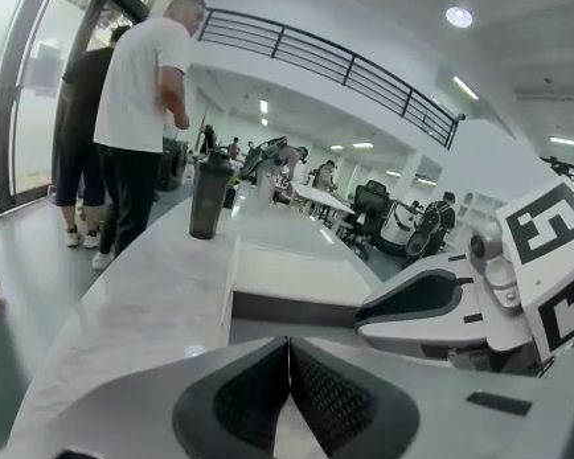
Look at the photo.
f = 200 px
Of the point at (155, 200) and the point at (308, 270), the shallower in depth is the point at (308, 270).
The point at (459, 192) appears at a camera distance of 354cm.
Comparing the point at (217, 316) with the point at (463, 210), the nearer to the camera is the point at (217, 316).
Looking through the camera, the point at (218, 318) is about 28cm away.
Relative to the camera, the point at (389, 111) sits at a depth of 378cm.
